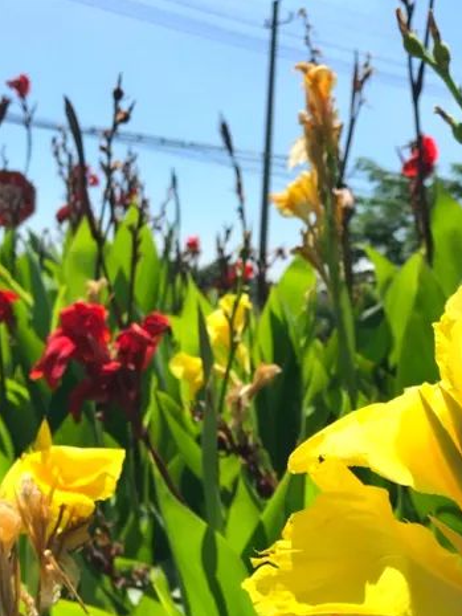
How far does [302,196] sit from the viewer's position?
1530 millimetres

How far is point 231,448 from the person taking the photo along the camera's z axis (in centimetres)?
136

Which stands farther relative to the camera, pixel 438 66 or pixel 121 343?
pixel 121 343

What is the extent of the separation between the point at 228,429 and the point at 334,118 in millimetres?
410

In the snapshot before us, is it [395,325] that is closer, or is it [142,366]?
[142,366]

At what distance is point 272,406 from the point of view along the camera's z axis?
1652mm

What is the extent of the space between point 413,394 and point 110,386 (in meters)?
0.92

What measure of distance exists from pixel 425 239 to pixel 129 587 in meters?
0.76

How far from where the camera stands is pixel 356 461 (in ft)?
1.35

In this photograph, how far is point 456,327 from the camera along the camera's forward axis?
39cm

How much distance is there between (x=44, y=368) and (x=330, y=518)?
99cm

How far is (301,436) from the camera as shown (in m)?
1.41

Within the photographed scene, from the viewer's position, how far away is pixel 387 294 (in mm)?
1804

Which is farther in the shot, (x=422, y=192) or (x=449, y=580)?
(x=422, y=192)

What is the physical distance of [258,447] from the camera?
153 cm

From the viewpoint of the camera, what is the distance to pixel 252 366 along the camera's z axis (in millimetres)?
1701

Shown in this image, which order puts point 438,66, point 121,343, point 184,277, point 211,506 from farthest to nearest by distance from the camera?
point 184,277
point 121,343
point 211,506
point 438,66

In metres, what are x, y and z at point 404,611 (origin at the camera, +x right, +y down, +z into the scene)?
(0.06, 0.11, 0.39)

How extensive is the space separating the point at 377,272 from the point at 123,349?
1.00 m

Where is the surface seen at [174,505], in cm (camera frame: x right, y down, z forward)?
(-5, 16, 88)

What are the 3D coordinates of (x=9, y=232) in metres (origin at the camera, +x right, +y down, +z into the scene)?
(-0.62, -0.21, 3.09)

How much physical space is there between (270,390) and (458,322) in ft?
4.21

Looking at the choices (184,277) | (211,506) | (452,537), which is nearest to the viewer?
(452,537)
